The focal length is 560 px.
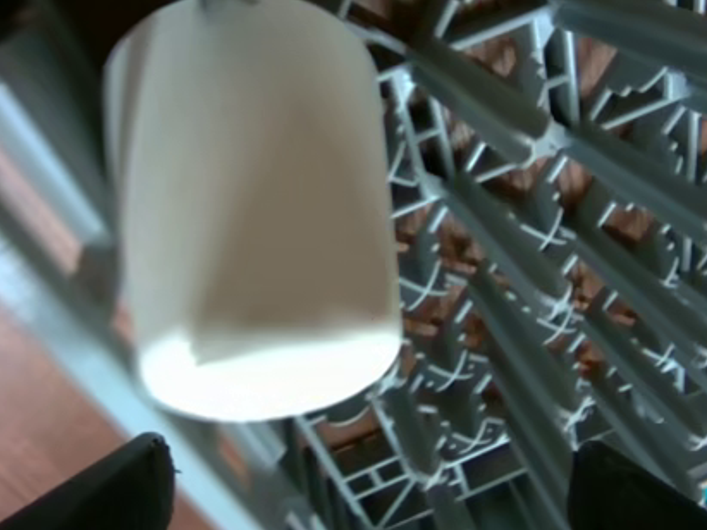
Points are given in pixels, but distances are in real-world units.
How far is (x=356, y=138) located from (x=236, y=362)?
0.05m

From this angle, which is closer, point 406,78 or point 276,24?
point 276,24

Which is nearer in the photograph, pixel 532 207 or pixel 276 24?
pixel 276 24

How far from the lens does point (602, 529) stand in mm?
83

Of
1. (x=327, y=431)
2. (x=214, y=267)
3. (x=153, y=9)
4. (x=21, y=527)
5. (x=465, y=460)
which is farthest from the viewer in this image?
(x=465, y=460)

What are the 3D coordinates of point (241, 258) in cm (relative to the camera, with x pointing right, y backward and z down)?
(-2.1, -10.5, -0.1)

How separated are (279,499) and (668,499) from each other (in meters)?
0.15

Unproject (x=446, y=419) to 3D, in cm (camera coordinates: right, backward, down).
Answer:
(4.6, -27.7, 7.7)

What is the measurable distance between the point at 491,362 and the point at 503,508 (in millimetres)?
116

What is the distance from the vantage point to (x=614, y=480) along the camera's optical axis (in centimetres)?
7.9

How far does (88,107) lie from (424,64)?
9.7cm

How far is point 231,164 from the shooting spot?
0.11m

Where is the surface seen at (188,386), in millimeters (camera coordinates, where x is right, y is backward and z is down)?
(-32, -110, 24)

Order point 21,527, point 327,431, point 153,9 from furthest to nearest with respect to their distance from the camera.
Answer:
point 327,431 → point 153,9 → point 21,527

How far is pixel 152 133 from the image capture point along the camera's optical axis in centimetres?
11.6

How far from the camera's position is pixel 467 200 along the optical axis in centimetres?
19.4

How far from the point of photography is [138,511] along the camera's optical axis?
0.08 m

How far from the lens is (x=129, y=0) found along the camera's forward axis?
0.560 feet

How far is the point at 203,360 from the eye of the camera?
0.342 feet

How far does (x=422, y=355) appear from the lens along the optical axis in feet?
0.81

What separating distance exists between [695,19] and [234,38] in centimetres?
11.1

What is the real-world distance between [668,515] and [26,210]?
11.4cm
